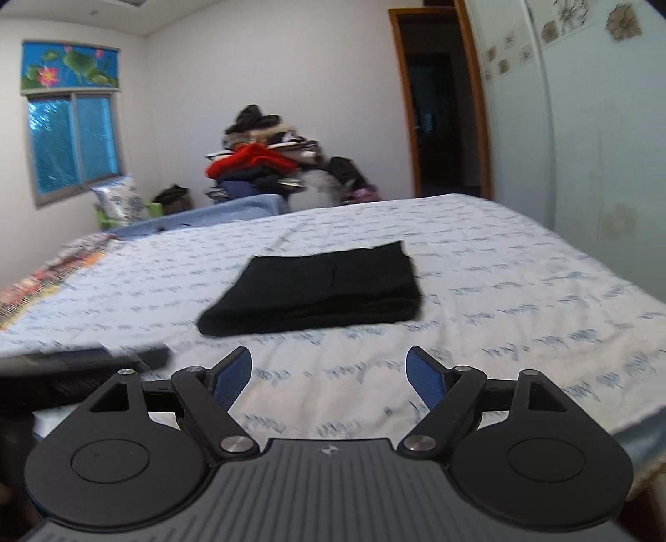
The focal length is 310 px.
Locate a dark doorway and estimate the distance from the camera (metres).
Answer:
(437,109), 3.466 metres

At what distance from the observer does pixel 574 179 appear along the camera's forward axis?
2.227 feet

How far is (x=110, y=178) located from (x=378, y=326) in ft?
10.497

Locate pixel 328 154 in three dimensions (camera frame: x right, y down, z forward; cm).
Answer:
(-2.4, -115.7, 268.6)

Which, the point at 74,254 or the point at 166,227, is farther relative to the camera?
the point at 166,227

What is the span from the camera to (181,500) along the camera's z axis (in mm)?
39

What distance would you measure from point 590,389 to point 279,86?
3.082 m

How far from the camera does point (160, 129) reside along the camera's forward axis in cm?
278.9

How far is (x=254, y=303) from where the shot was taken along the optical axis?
38.2cm

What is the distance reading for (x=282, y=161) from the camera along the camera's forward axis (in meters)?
2.252

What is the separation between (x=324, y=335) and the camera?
32.9 cm

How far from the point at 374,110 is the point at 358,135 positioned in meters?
0.284

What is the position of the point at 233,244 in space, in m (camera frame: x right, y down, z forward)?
(-0.243, -0.092, 0.753)

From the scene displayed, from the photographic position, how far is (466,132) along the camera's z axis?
3514mm

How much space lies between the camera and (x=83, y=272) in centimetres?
78.5

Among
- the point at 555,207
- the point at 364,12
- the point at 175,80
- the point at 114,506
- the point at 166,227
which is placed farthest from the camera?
the point at 175,80

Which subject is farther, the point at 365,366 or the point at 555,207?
the point at 555,207

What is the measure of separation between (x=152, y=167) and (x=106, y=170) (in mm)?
604

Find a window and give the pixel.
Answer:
(71, 146)
